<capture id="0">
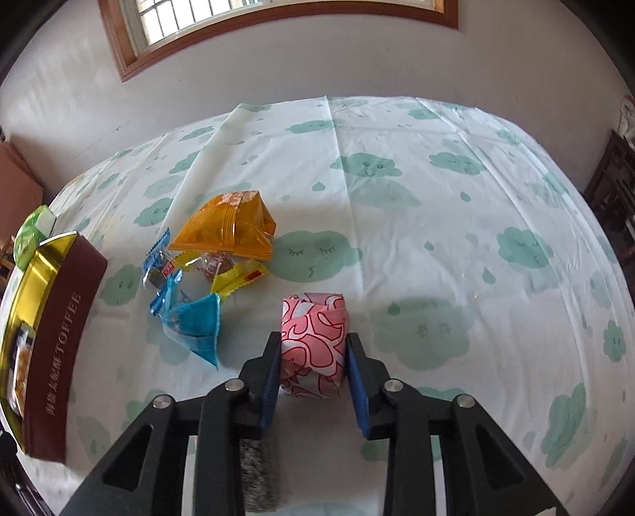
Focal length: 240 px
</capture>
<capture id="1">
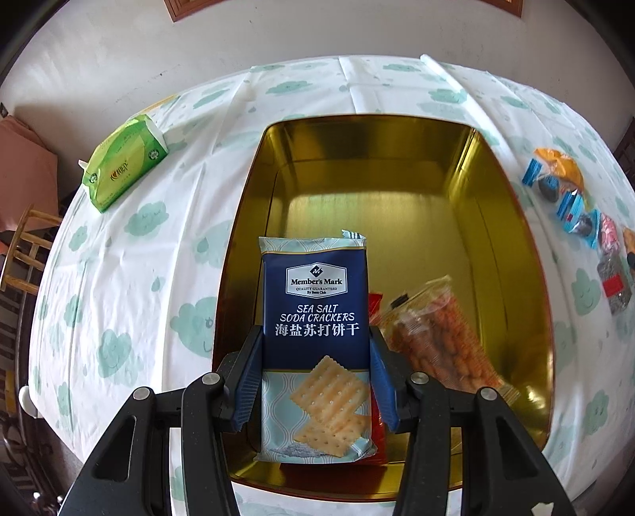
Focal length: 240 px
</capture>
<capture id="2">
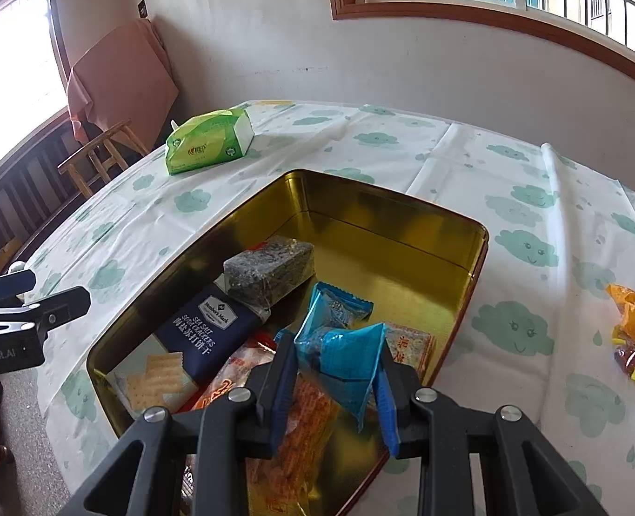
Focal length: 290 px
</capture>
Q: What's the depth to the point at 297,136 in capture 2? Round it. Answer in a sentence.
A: Measured from the camera, the point at 297,136 in capture 2 is 43 cm away.
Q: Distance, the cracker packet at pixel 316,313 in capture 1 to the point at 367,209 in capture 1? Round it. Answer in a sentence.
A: As the crow flies, the cracker packet at pixel 316,313 in capture 1 to the point at 367,209 in capture 1 is 10 cm.
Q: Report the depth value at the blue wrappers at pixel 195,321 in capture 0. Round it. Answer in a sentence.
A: The estimated depth of the blue wrappers at pixel 195,321 in capture 0 from the camera is 12 cm.
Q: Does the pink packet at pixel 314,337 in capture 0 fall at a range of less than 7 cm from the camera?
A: No.
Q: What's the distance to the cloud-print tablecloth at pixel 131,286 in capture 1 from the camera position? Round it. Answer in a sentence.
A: The cloud-print tablecloth at pixel 131,286 in capture 1 lies at roughly 19 cm from the camera.
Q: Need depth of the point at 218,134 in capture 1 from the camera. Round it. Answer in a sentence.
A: The camera sees the point at 218,134 in capture 1 at a depth of 25 cm.
